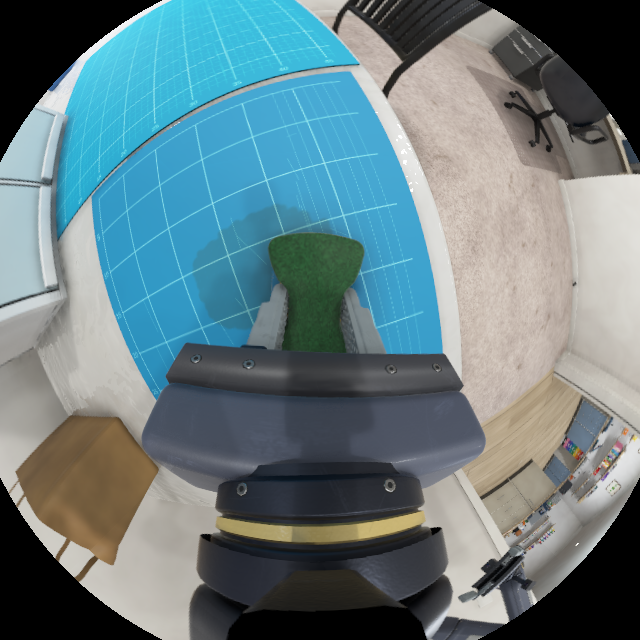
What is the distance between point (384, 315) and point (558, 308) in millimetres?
2205

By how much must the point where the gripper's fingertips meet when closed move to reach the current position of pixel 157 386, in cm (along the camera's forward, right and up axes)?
(3.0, -18.6, -9.5)

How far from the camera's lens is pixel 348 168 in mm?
147

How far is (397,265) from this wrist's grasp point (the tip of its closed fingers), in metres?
0.08

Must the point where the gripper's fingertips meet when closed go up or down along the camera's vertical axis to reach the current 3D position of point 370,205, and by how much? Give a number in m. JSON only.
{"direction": "up", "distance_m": 0.077}

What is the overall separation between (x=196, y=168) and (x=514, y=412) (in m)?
2.47

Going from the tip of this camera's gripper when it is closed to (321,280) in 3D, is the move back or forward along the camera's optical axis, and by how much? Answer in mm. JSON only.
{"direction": "back", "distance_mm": 23}

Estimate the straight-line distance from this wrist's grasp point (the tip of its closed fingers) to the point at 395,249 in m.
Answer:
0.08

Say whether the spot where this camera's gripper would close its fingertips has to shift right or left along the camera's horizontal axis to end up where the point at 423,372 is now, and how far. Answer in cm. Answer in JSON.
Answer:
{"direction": "right", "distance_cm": 4.3}

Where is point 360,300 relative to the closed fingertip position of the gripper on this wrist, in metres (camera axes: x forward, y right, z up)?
(0.015, 0.038, -0.001)

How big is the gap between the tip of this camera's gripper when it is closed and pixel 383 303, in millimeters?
62

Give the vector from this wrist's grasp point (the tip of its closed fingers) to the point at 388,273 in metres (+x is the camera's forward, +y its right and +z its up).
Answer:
(0.010, 0.062, 0.022)

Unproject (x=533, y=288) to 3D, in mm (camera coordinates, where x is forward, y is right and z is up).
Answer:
(971, 1510, 223)

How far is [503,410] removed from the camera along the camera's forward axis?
1.25m

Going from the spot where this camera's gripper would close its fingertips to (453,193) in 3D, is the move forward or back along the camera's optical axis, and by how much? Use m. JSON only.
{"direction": "forward", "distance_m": 0.648}

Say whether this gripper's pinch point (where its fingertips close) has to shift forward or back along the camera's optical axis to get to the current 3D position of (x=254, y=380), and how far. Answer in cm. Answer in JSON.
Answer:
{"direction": "back", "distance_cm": 9.8}

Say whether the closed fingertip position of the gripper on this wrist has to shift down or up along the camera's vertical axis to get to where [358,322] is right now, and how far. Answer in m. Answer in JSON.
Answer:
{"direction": "down", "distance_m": 0.019}

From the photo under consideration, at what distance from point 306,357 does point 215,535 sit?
0.07 m

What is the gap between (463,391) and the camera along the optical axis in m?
1.13

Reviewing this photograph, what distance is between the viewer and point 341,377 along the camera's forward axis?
0.227 feet
